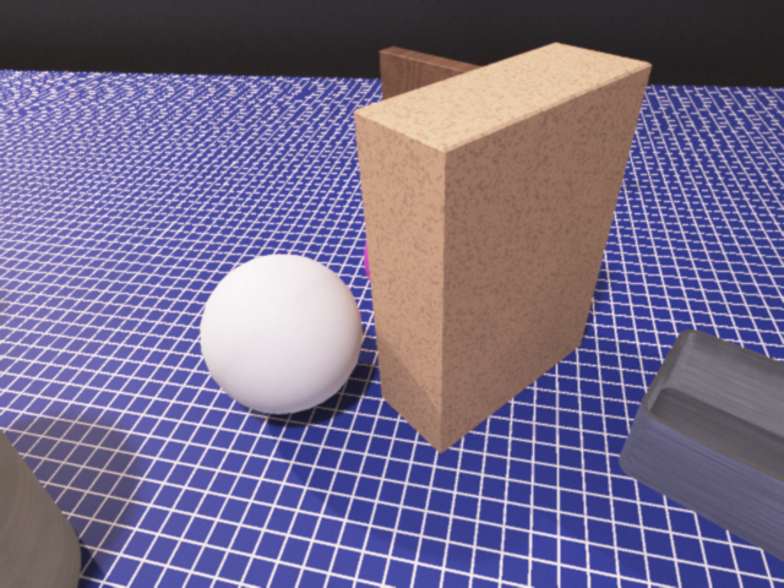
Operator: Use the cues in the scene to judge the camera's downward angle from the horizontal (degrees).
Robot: 40 degrees
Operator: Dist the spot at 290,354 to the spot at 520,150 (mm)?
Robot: 105 mm
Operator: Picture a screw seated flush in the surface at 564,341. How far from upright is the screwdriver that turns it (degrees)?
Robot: 90 degrees
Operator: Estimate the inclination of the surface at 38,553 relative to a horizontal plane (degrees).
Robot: 87 degrees
